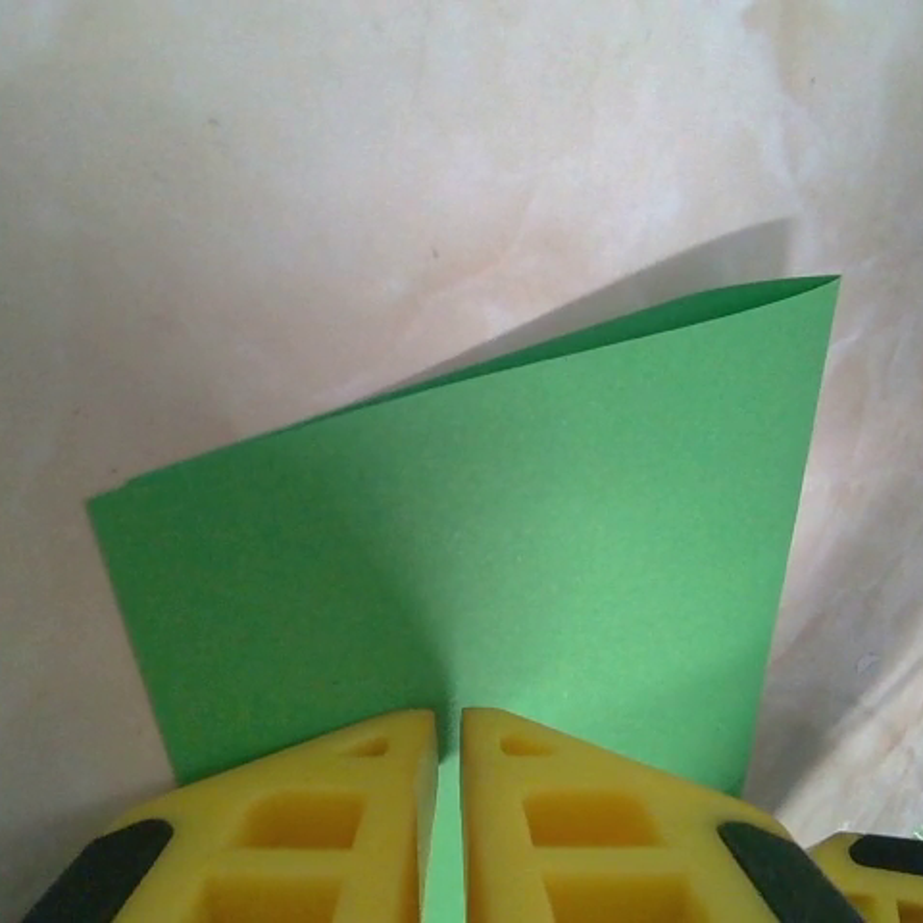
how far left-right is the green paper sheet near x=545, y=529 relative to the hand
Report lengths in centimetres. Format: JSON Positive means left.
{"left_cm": -1.2}

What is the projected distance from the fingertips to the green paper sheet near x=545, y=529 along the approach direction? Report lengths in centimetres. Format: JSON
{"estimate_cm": 1.0}

